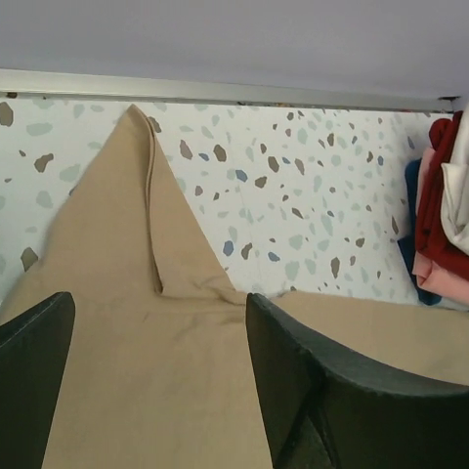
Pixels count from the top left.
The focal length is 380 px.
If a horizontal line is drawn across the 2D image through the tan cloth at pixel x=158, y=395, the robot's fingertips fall above it.
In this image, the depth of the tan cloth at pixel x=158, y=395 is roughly 31.3 cm.
